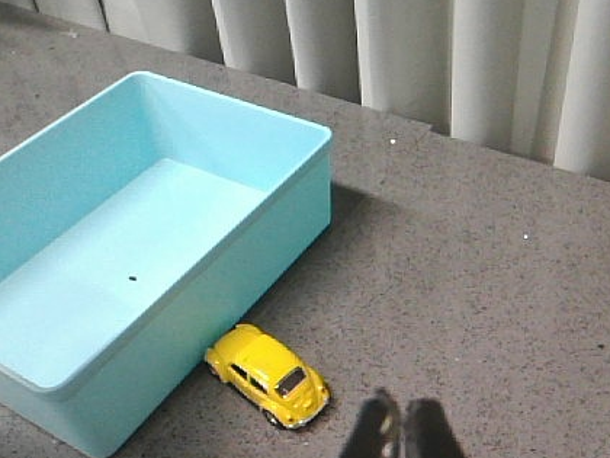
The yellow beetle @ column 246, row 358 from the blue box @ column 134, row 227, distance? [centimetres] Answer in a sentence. From the yellow beetle @ column 246, row 358 to the blue box @ column 134, row 227 it is 24 cm.
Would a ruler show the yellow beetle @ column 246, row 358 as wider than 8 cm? No.
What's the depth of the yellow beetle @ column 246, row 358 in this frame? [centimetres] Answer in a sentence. The yellow beetle @ column 246, row 358 appears at a camera distance of 53 cm.
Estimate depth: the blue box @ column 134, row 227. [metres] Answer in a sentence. In this image, the depth of the blue box @ column 134, row 227 is roughly 0.69 m.
